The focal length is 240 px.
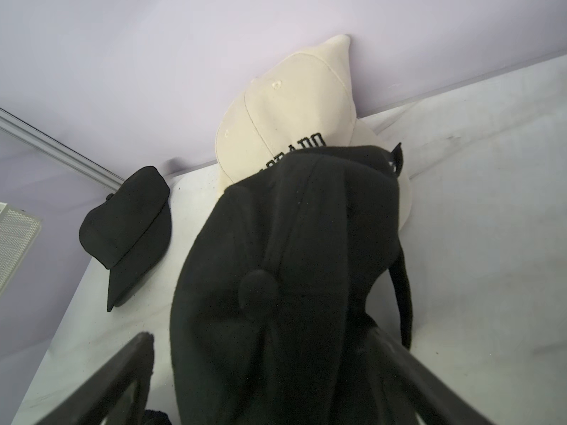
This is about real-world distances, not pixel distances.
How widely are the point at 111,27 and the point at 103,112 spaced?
0.187 metres

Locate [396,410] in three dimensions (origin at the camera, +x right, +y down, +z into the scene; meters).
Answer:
(0.036, 0.060, 0.084)

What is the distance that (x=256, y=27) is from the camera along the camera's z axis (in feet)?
0.754

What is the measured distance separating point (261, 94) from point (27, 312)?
696 millimetres

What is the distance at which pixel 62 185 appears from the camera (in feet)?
1.787

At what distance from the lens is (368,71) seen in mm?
248

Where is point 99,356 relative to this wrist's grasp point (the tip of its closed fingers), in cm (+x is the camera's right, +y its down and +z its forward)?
(-28.0, 16.2, 25.3)

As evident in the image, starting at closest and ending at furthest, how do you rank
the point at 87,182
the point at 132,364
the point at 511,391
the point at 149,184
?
the point at 132,364 → the point at 511,391 → the point at 149,184 → the point at 87,182

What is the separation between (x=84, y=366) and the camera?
360 millimetres

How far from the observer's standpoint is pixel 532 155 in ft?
0.574

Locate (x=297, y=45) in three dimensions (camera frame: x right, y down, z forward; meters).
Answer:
(0.013, -0.156, 0.239)

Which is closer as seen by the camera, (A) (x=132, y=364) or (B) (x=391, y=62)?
(A) (x=132, y=364)

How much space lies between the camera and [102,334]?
0.369 metres

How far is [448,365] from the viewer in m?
0.153

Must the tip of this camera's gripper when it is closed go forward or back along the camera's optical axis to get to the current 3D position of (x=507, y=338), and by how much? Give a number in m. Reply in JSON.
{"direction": "forward", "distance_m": 0.050}

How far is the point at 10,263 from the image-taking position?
38.0 cm

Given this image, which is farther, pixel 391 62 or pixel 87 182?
pixel 87 182

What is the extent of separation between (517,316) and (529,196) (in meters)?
0.070

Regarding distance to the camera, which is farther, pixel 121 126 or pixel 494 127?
pixel 121 126

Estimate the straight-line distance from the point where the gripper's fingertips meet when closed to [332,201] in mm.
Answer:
64

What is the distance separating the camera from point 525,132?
0.600 ft

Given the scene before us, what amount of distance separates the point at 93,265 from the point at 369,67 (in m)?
0.655

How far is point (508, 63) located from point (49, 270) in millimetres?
843

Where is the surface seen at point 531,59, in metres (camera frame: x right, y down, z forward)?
(0.193, -0.112, 0.207)

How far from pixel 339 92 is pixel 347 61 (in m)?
0.032

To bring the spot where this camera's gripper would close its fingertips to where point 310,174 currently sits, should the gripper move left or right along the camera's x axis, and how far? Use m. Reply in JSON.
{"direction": "right", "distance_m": 0.022}

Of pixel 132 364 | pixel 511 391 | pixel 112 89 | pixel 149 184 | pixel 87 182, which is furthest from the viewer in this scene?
pixel 87 182
